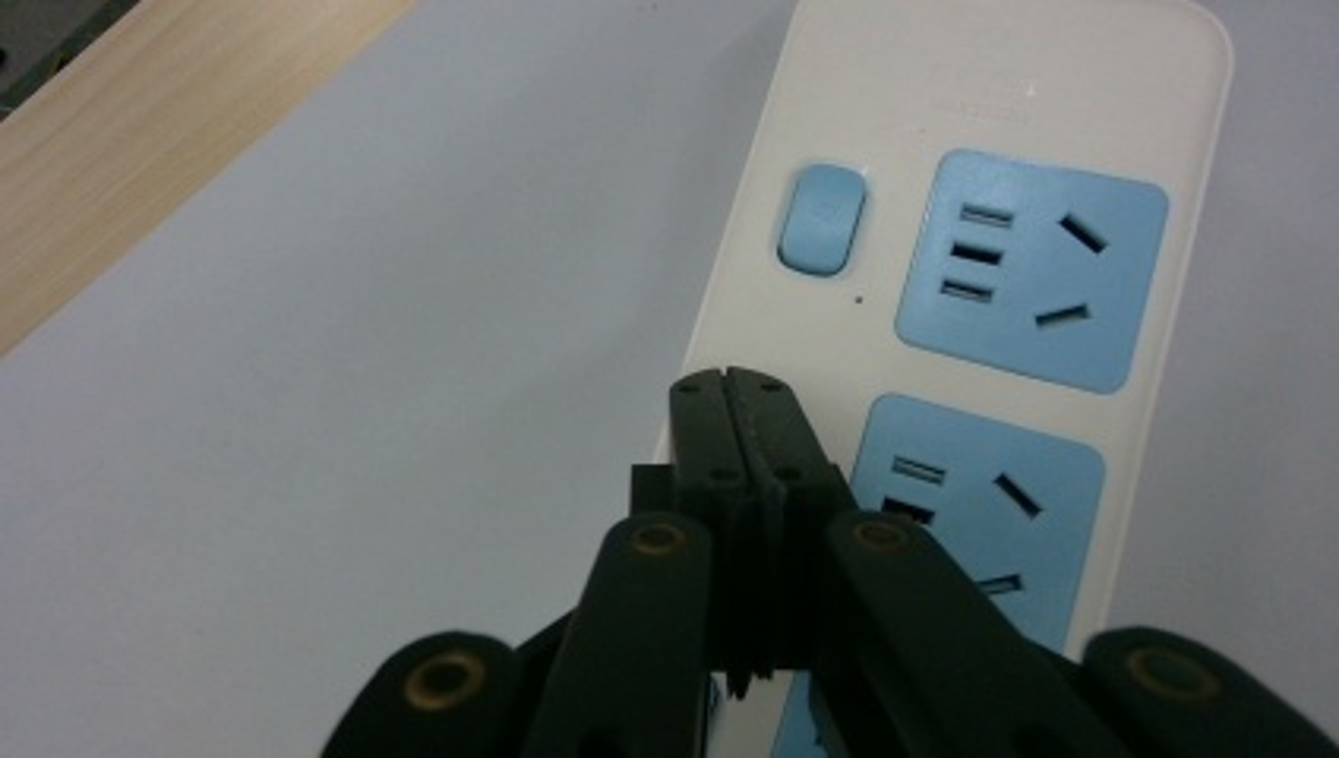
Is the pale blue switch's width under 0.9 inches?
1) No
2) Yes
2
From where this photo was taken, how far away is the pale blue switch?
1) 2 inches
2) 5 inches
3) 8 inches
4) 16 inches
2
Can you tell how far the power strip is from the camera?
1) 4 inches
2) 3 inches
1
